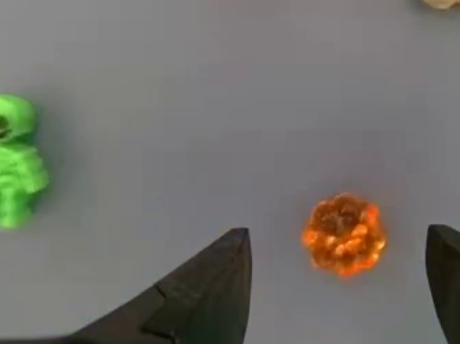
Q: The orange pumpkin at column 345, row 234 sits toward which compass direction, east or west, if this photo was taken with the camera level and looking south?
A: west
Q: From which side should air be blown at the orange pumpkin at column 345, row 234 to move it toward the photo's middle, left or right?
A: right
